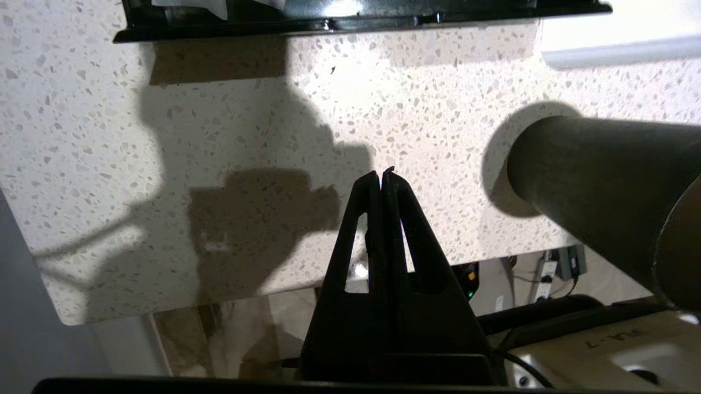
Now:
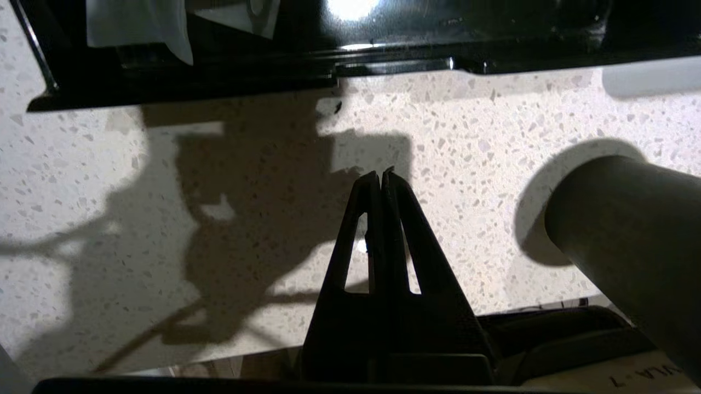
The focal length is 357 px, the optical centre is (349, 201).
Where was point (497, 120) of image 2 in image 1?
[460, 83]
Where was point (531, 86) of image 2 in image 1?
[485, 56]
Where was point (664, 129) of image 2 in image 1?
[596, 95]
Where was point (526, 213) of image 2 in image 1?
[491, 166]
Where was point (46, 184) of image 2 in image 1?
[97, 129]
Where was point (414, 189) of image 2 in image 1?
[396, 141]
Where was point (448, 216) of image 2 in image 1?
[425, 167]
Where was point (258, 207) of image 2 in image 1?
[268, 154]
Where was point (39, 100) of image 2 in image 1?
[123, 32]
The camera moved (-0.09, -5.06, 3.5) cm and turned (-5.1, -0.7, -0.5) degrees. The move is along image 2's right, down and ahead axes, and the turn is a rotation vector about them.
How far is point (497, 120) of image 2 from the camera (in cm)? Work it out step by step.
Same point in image 1: (460, 83)
Lens distortion: small
Without the rotation = (460, 83) rotated by (5.1, 0.7, 0.5) degrees = (470, 47)
Parallax in y = 47 − 120 = -73 px
Pixels from centre = 47 − 201 = -154 px
Depth = (focal length × move down − pixels from centre × move ahead) ÷ parallax = (357 × (-5.06) − (-154) × 3.5) ÷ (-73) = (-1806.42 − (-539)) ÷ (-73) = -1267.42 ÷ (-73) = 17.4 cm
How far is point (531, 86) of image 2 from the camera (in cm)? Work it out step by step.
Same point in image 1: (485, 56)
Lens distortion: small
Without the rotation = (485, 56) rotated by (5.1, 0.7, 0.5) degrees = (497, 18)
Parallax in y = 18 − 86 = -68 px
Pixels from centre = 18 − 201 = -183 px
Depth = (focal length × move down − pixels from centre × move ahead) ÷ parallax = (357 × (-5.06) − (-183) × 3.5) ÷ (-68) = (-1806.42 − (-640.5)) ÷ (-68) = -1165.92 ÷ (-68) = 17.1 cm
